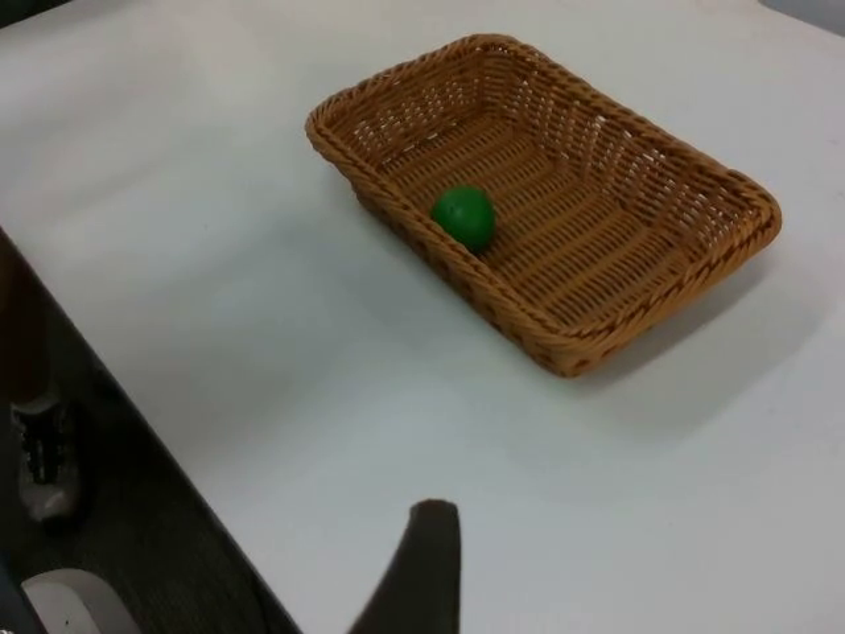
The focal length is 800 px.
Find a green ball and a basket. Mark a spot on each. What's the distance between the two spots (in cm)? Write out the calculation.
Green ball: at (465, 214), depth: about 52.5 cm
Basket: at (621, 223), depth: about 56.4 cm
Offset across the image: about 11.1 cm
Depth offset = 56.4 - 52.5 = 3.9 cm
Distance = sqrt(offset across the image^2 + depth offset^2) = sqrt(11.1^2 + 3.9^2) = 11.8 cm
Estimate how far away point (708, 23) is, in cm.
75.7
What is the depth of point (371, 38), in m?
0.772
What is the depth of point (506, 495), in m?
0.437
